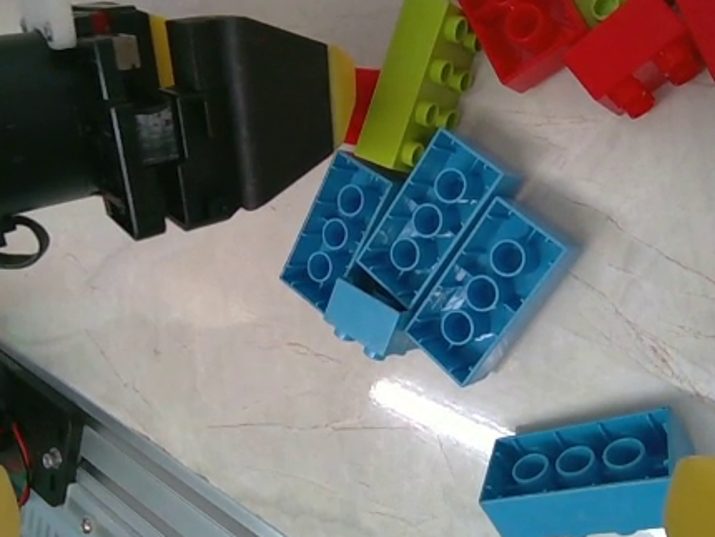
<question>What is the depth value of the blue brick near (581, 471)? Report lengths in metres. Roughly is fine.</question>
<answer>0.21 m</answer>
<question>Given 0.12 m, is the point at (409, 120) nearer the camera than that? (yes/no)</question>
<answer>no</answer>
